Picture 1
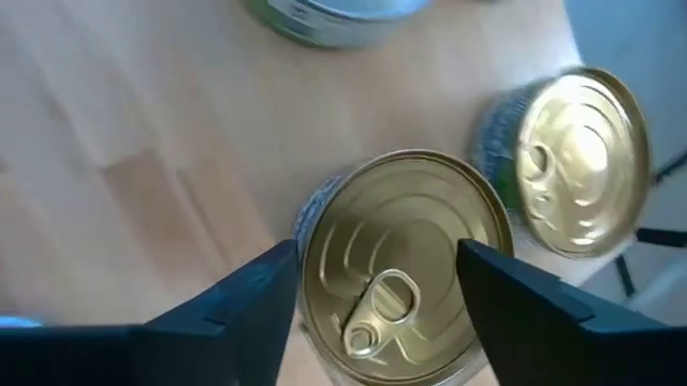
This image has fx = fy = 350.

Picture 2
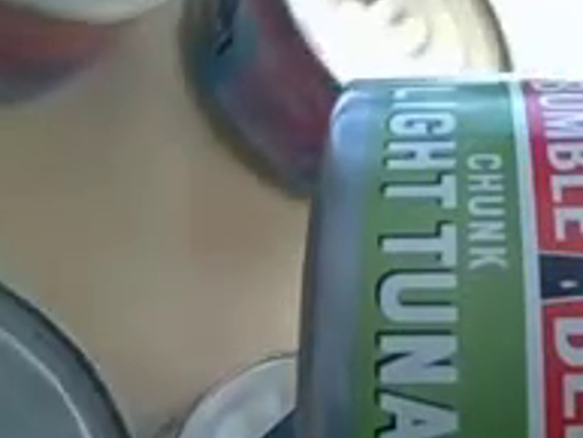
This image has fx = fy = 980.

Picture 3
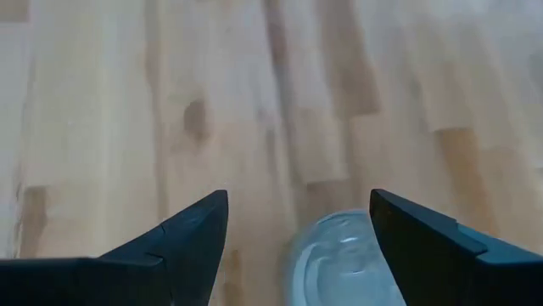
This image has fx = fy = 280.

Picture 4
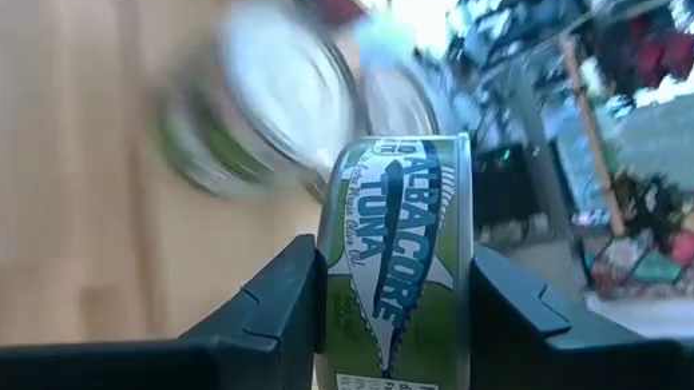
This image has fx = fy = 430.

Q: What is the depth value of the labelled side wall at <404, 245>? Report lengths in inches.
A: around 3.4 in
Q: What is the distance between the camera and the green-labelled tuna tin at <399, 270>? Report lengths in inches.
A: around 3.3 in
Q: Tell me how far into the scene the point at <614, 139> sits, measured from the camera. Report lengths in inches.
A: around 113.4 in
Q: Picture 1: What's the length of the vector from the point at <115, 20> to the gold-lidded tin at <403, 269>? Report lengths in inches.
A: around 10.1 in
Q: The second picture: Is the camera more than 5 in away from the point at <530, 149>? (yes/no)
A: no
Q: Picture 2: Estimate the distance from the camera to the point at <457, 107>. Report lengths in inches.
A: around 3.6 in
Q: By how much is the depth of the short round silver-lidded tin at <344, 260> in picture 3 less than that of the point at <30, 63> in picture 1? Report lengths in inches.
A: 2.3 in
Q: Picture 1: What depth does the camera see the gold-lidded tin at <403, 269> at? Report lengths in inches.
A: around 6.2 in
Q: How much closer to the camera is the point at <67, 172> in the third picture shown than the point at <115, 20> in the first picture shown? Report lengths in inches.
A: 2.3 in
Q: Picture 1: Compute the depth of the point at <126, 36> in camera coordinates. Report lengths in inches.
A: around 9.6 in
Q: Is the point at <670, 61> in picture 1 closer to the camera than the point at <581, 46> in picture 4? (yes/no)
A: yes
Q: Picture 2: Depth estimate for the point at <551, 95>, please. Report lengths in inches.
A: around 3.6 in
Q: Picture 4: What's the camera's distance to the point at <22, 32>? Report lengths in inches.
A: around 11.9 in
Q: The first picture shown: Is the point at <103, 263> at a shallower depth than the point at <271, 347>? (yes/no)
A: no
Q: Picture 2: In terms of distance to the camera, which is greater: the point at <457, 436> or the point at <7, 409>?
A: the point at <7, 409>
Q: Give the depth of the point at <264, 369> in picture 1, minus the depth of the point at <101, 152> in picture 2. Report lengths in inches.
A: -6.1 in
